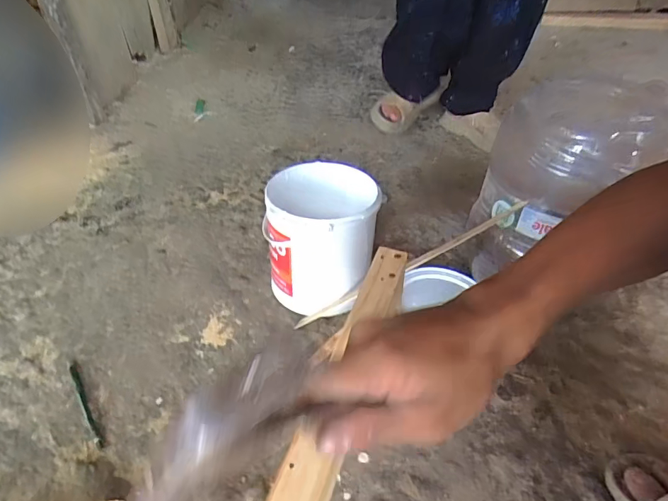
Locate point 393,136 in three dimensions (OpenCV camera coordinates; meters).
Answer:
(0.168, -0.326, 1.251)

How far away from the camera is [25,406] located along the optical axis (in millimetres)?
589

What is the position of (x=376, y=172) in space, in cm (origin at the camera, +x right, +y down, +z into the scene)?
(11.1, -20.5, 114.6)

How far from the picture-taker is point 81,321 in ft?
2.297

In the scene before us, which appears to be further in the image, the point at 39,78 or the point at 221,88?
the point at 221,88

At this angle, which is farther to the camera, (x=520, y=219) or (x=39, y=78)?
(x=39, y=78)

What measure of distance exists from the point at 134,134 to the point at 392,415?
3.905ft

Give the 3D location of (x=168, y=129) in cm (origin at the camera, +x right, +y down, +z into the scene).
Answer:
(-47.4, -34.6, 124.1)

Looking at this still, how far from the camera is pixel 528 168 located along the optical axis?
0.672 meters

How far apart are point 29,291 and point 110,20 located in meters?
0.921

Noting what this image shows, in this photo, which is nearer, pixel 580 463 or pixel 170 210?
pixel 580 463

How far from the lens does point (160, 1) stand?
1.573 metres

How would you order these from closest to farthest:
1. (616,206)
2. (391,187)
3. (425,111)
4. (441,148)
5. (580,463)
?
1. (616,206)
2. (580,463)
3. (391,187)
4. (441,148)
5. (425,111)

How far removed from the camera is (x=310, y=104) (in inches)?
54.77

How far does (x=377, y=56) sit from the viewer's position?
181.9 centimetres

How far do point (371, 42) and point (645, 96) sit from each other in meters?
1.913

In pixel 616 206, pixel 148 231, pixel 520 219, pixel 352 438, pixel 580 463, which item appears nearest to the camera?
pixel 352 438

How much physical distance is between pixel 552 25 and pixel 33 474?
8.609ft

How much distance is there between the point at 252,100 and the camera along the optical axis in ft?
4.620

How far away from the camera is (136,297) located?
748mm

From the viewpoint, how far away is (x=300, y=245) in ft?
2.096

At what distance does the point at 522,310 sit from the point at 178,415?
1.612 ft

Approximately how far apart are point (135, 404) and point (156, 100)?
3.363ft
